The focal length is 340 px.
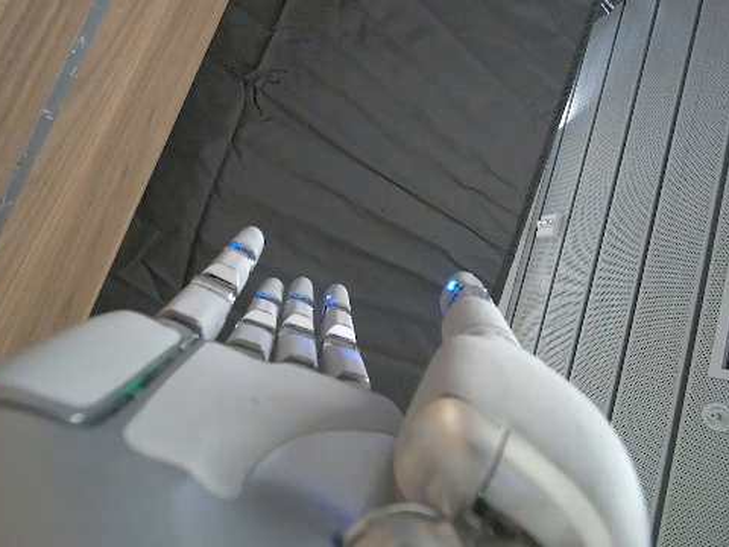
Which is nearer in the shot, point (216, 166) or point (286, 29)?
point (216, 166)

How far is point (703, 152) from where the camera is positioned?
1.307m

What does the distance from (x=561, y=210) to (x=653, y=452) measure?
1.130 metres

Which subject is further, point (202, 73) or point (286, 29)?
point (286, 29)

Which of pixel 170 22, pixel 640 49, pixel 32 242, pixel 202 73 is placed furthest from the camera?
pixel 640 49

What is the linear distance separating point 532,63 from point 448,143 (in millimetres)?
356

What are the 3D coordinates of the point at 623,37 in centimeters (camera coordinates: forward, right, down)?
(188.0, 141.8, -119.4)

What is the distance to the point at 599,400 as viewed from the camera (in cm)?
131.0

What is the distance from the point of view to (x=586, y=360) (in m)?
1.411

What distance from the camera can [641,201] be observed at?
145.7cm

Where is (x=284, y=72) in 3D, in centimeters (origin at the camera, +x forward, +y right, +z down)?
(68.8, -16.1, -37.5)

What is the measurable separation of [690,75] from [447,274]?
5.025 feet

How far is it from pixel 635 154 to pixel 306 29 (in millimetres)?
1609

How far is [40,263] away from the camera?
33.0 cm

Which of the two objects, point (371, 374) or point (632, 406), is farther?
point (632, 406)

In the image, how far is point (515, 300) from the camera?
188.6cm

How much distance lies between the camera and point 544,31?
38.16 inches

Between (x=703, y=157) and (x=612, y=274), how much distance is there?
49.5 centimetres

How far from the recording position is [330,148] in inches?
28.94

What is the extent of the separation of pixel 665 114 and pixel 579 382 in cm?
114.9

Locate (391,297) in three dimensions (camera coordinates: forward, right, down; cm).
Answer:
(81.5, 6.4, 5.4)

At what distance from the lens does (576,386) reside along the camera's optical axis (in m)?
1.409

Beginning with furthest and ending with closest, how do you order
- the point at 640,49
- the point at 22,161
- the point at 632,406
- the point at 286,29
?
the point at 640,49, the point at 632,406, the point at 286,29, the point at 22,161
